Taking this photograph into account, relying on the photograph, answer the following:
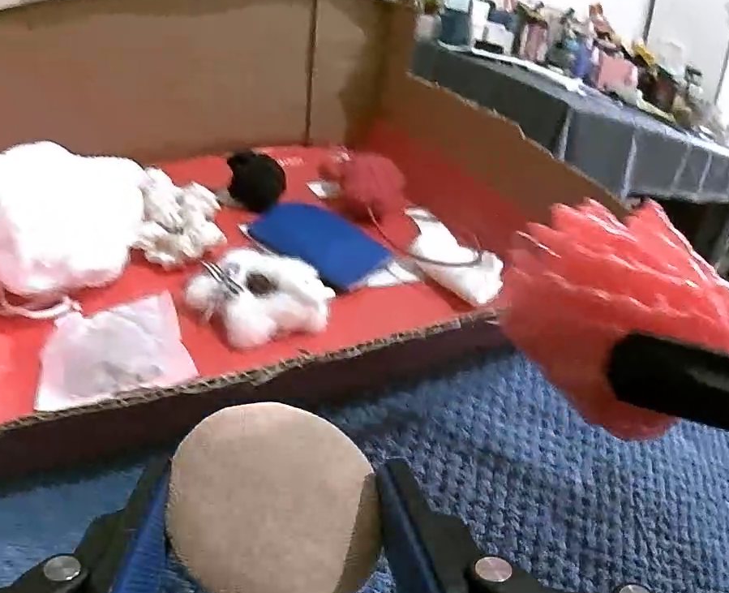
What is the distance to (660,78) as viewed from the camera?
140.1 cm

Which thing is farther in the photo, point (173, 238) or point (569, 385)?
point (173, 238)

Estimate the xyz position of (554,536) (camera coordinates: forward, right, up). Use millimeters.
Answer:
(163, 75, -86)

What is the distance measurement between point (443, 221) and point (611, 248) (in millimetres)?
225

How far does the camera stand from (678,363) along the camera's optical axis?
0.100 metres

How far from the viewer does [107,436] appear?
0.441 feet

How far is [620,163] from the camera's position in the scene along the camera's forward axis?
100.1 cm

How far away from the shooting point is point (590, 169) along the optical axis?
0.962 metres

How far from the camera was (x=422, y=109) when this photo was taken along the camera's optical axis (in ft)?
1.232

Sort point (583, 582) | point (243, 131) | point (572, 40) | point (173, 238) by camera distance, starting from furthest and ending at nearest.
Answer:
1. point (572, 40)
2. point (243, 131)
3. point (173, 238)
4. point (583, 582)

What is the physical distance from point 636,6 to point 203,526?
2.309 metres

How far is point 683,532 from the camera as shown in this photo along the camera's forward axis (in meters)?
0.169

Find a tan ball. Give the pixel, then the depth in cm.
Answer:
(272, 509), 10.2 cm

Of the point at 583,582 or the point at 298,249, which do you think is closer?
the point at 583,582

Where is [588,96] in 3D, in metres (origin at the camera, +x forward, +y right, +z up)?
(1.050, 0.550, 0.480)

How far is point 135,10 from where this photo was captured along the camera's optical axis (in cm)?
27.4

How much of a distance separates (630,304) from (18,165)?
0.232 meters

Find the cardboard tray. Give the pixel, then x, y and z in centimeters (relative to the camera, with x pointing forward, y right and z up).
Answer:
(450, 103), at (34.7, 6.7, 14.1)

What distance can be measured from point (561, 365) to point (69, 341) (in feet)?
0.586
